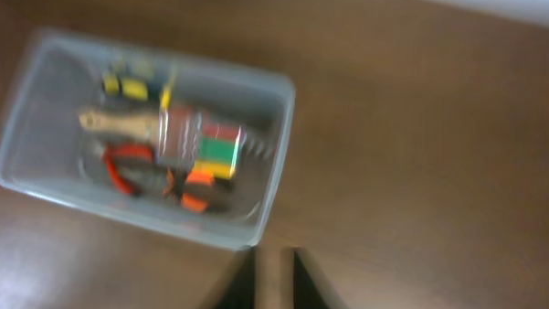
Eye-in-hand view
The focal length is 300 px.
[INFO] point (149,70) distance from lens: 43.8cm.
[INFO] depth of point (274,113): 42.0cm.
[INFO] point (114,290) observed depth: 40.2cm.
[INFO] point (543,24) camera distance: 41.4cm.
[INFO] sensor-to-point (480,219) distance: 38.5cm.
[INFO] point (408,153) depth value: 40.2cm.
